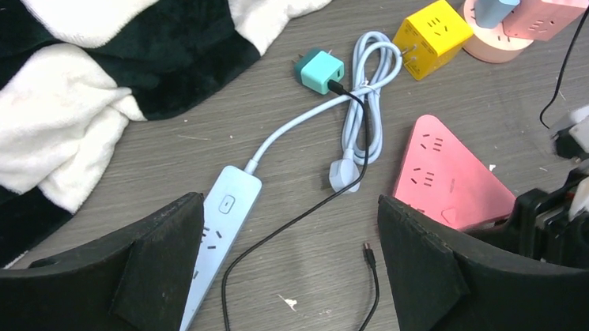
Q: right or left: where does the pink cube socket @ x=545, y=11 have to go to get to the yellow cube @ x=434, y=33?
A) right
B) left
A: B) left
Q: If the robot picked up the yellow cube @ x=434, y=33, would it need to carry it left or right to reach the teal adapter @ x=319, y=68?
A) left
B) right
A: A) left
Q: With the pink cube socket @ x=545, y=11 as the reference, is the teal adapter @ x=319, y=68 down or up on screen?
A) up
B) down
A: B) down
